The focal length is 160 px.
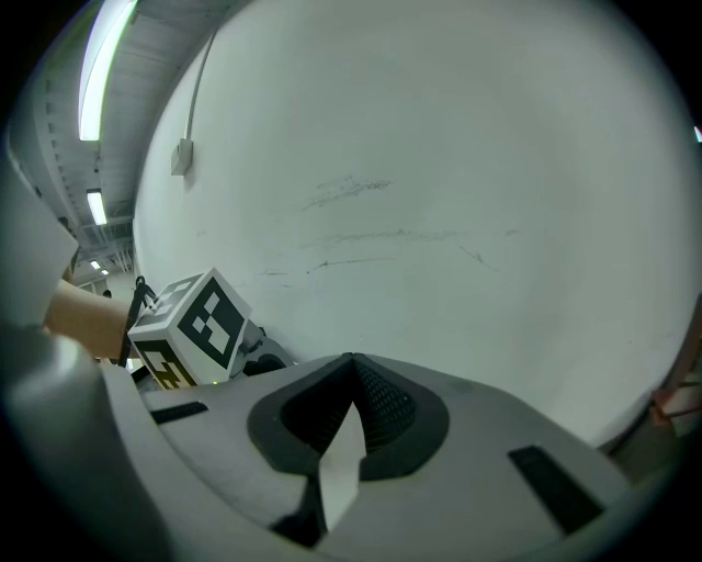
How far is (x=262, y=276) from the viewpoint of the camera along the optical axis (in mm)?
281

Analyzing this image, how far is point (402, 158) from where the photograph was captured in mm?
160

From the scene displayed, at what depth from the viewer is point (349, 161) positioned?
0.181 m

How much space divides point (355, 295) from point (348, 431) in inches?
9.83

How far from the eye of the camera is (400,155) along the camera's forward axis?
0.159m

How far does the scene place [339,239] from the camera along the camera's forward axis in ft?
0.694

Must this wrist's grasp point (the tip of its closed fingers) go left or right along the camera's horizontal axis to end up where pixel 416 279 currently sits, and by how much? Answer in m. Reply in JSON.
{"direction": "right", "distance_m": 0.082}

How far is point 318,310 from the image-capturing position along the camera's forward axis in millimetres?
251

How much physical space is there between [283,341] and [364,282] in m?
0.215

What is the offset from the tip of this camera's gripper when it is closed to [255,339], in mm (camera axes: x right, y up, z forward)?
(-92, -10, 42)

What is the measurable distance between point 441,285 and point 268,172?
30.3cm

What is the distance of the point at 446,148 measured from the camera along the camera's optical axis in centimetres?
14.0

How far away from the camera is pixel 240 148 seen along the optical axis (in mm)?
235

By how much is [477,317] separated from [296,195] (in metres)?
0.290

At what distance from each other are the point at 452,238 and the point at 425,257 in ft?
0.121

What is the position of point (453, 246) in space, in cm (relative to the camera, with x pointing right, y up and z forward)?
(11.1, 3.4, 16.5)

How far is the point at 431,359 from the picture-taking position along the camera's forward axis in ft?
0.673

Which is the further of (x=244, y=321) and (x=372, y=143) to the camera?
(x=372, y=143)

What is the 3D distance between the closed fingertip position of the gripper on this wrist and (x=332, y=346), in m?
0.166

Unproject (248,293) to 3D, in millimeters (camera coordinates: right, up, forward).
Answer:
(-216, -34, 310)

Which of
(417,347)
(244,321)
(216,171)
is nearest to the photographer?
(244,321)

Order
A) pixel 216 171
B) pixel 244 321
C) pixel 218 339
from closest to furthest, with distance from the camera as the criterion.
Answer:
pixel 218 339
pixel 244 321
pixel 216 171

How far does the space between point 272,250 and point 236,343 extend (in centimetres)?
17.6

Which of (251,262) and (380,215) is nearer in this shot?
(380,215)

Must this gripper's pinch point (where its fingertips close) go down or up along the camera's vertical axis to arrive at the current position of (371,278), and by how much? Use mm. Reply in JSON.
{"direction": "up", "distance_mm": 52}

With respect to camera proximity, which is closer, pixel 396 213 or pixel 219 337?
pixel 219 337

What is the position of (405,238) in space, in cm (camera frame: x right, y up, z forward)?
(6.0, 4.4, 18.2)
